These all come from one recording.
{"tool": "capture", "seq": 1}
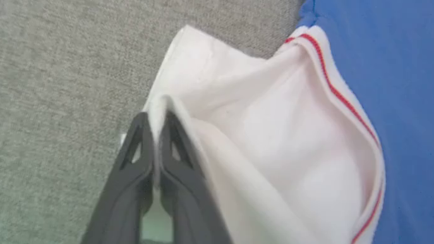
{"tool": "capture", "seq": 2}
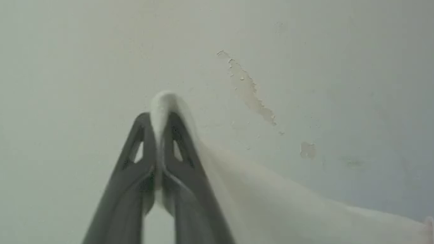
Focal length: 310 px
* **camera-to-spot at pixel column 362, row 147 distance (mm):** 309
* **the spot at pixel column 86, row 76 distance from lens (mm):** 252
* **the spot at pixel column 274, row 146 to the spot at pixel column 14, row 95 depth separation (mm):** 53
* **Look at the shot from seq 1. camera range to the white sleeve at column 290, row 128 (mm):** 125
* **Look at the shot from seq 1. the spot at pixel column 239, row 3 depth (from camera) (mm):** 136
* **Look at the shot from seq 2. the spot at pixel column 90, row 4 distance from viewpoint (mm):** 263
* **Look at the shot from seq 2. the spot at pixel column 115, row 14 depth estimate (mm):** 268
